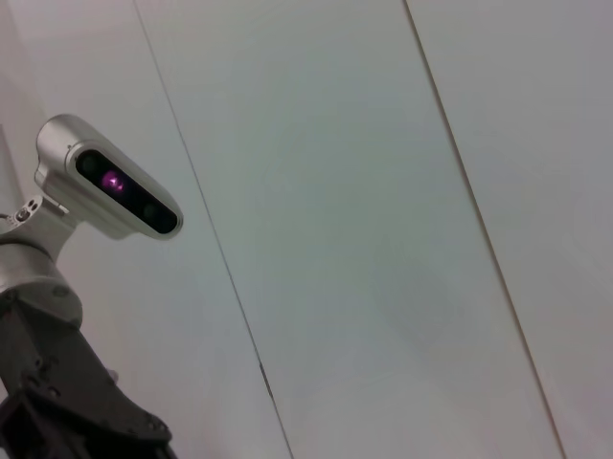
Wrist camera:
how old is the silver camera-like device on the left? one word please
unknown

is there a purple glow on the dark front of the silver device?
yes, there's a purple glow on its dark front.

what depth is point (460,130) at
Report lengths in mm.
~434 millimeters

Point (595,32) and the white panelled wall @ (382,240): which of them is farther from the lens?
The white panelled wall @ (382,240)

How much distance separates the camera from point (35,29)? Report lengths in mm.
~916 millimeters

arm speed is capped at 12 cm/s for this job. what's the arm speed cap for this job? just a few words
12 cm/s

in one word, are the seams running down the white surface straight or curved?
straight

